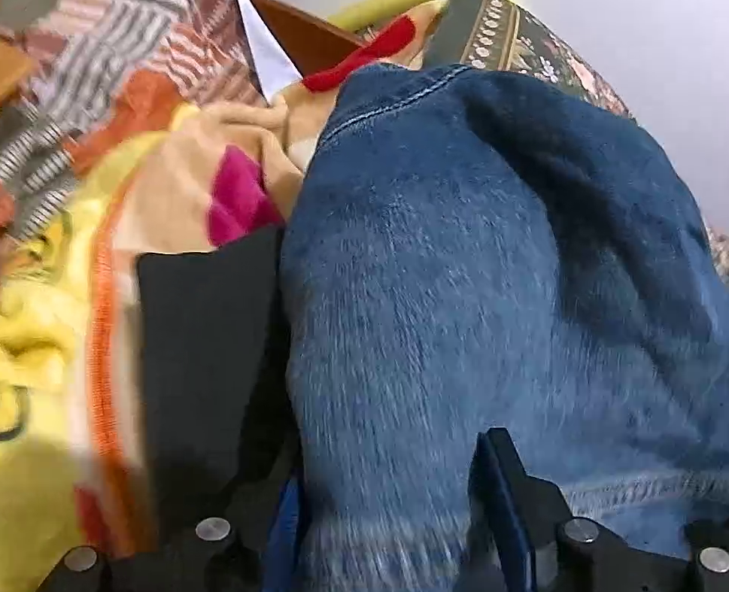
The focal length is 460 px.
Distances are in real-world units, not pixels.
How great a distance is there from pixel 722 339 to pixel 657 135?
1.27 m

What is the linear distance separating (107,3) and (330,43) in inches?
12.34

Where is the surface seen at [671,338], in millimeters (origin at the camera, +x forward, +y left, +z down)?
(136, -107, 14)

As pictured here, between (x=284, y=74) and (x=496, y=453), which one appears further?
(x=284, y=74)

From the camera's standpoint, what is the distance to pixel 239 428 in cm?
13.6

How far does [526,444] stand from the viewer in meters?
0.12

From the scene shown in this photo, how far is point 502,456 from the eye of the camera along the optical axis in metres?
0.10

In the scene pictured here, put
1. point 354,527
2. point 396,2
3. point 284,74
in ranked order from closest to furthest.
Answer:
point 354,527 < point 284,74 < point 396,2

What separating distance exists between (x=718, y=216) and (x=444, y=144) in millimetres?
1577

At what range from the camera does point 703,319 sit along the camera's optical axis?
13.2 centimetres

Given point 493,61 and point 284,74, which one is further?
point 284,74

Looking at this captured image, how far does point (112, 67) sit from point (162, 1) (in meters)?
0.13

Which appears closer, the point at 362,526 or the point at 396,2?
the point at 362,526

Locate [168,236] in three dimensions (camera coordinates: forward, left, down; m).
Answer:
(0.233, 0.106, -0.033)

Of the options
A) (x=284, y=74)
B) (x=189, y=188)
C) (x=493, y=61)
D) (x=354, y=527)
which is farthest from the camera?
(x=284, y=74)

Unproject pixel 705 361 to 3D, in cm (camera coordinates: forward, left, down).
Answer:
(13.6, -12.6, 2.2)

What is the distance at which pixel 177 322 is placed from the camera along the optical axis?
15.1 cm

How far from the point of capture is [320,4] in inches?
41.11

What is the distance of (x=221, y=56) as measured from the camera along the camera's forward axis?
51.1cm

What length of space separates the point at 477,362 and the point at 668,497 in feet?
0.38

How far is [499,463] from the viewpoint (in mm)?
93

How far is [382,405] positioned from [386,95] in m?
0.12

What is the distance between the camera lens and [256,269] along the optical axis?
15.4cm
